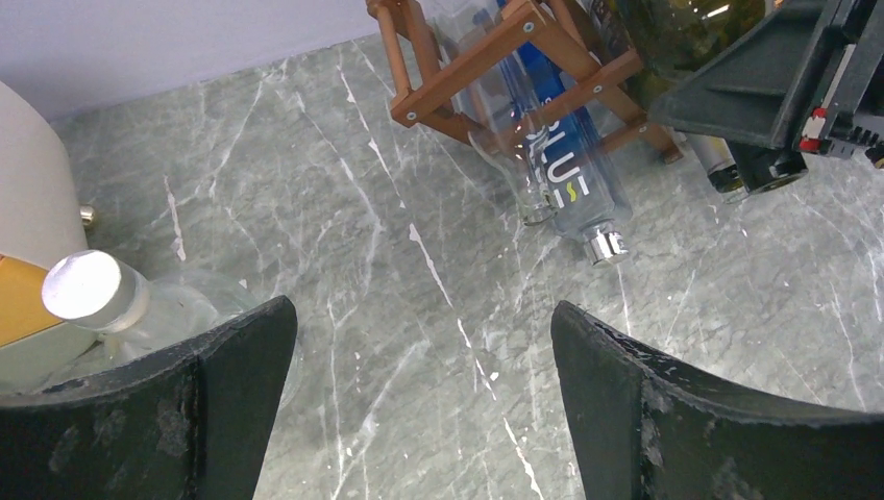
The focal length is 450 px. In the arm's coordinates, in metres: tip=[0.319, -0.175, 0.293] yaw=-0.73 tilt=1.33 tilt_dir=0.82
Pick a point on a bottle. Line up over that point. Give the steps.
Bottle: pixel (145, 315)
Spot straight below the gripper: (409, 405)
Offset right in the picture: about -0.134 m
Offset up in the picture: about 0.017 m
Picture right, in the arm's axes = (cos(yaw), sin(yaw)) = (cos(-0.73), sin(-0.73)) = (0.745, -0.667)
Picture up, in the arm's axes = (-sin(yaw), cos(yaw)) = (0.667, 0.745)
Move = offset right * picture right + offset up * picture up = -0.134 * (0.745, -0.667) + 0.017 * (0.667, 0.745) = (-0.088, 0.102) m
Target = tip + move = (0.319, -0.175) + (-0.088, 0.102) = (0.231, -0.073) m
Distance to move = sqrt((-0.088)^2 + 0.102^2) = 0.135 m
Already lined up (within 0.02 m)? 0.135 >= 0.02, so no
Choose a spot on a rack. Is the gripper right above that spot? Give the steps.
Rack: pixel (563, 35)
Spot straight below the gripper: (409, 405)
Offset right in the picture: about 0.095 m
Offset up in the picture: about 0.223 m
Picture right, in the arm's axes = (cos(yaw), sin(yaw)) = (cos(-0.73), sin(-0.73)) = (0.745, -0.667)
Picture up, in the arm's axes = (-sin(yaw), cos(yaw)) = (0.667, 0.745)
Move = offset right * picture right + offset up * picture up = 0.095 * (0.745, -0.667) + 0.223 * (0.667, 0.745) = (0.220, 0.103) m
Target = tip + move = (0.319, -0.175) + (0.220, 0.103) = (0.539, -0.072) m
Distance to move = sqrt(0.220^2 + 0.103^2) = 0.243 m
Lined up (within 0.02 m)? 0.243 >= 0.02, so no
